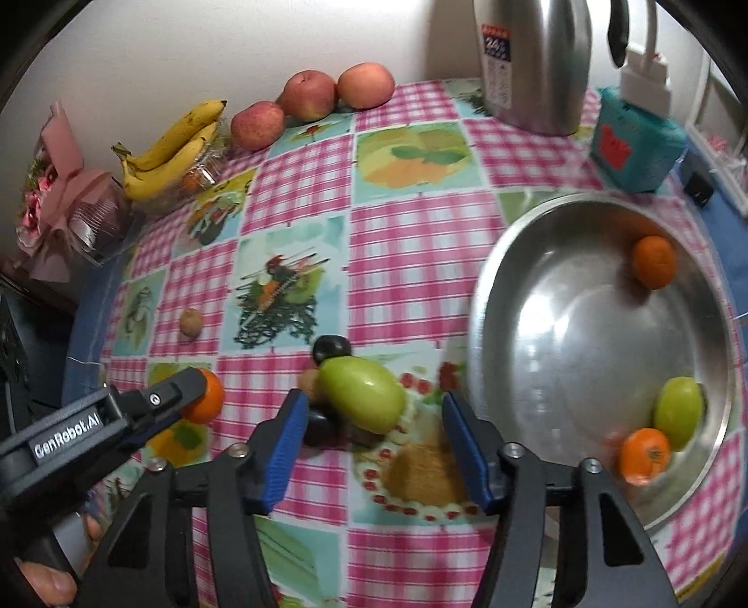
The longest side of the green fruit at (x=359, y=387) is approximately 5.1 centimetres.
Along the camera's viewing axis, the orange at (x=206, y=408) is 14.6 centimetres out.
Judging by eye, the steel bowl at (x=572, y=349) is 15.4 centimetres from the camera.
The estimated width of the green fruit at (x=359, y=387) is 3.4 centimetres.
The z-distance from the camera to the green fruit at (x=359, y=387) is 14.6 centimetres.
